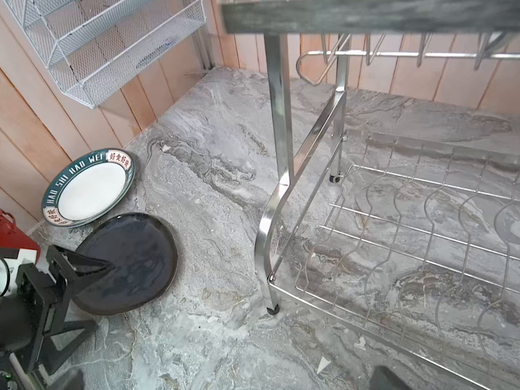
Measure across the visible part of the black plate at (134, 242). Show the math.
Real size: about 16.4 cm
Edge pixels: (123, 312), (129, 213)
Size in the image = sqrt((129 - 123)^2 + (312 - 213)^2) = 99 px
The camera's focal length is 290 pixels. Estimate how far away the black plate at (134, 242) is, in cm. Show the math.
Depth = focal length * real size / size in the image = 290 * 16.4 / 99 = 48.0 cm
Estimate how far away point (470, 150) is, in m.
0.45
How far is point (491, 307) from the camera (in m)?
0.32
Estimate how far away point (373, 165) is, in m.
0.47
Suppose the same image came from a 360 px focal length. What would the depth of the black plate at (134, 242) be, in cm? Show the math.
Depth = focal length * real size / size in the image = 360 * 16.4 / 99 = 59.6 cm
